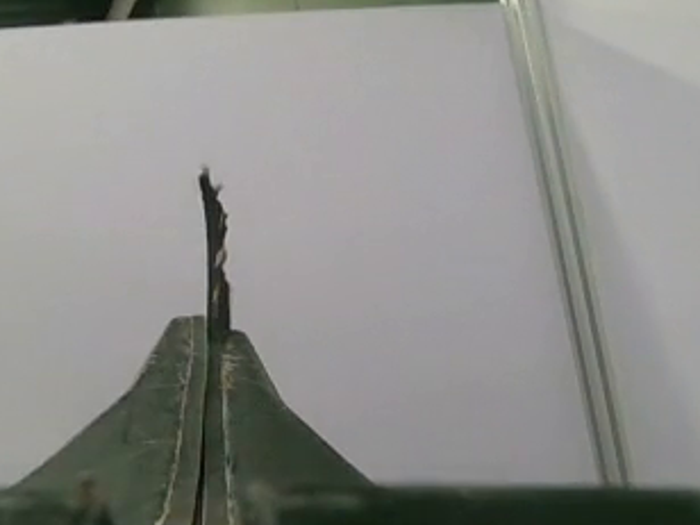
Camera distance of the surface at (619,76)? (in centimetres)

Around 101.0 centimetres

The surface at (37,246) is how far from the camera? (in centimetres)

Around 88.9 centimetres

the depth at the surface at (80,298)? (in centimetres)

Around 89.7 centimetres

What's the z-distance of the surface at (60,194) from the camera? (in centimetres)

Around 90.4 centimetres

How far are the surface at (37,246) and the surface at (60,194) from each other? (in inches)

Around 2.4 inches

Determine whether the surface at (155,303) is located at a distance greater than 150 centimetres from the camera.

No

